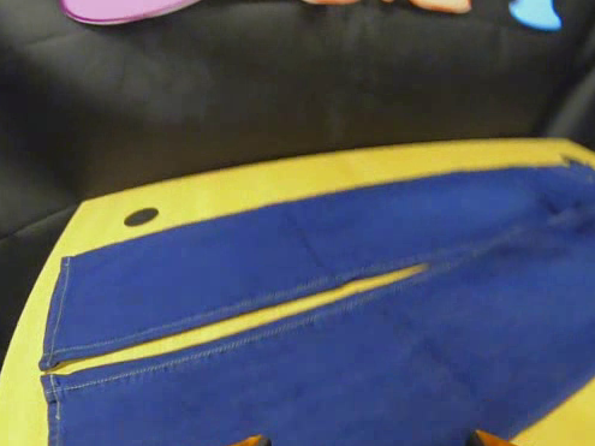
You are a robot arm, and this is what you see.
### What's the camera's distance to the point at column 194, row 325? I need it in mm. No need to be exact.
309 mm.

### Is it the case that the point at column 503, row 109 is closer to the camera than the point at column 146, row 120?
No.

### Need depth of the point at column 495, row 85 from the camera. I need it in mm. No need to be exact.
670 mm.

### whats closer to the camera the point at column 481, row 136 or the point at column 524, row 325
The point at column 524, row 325.

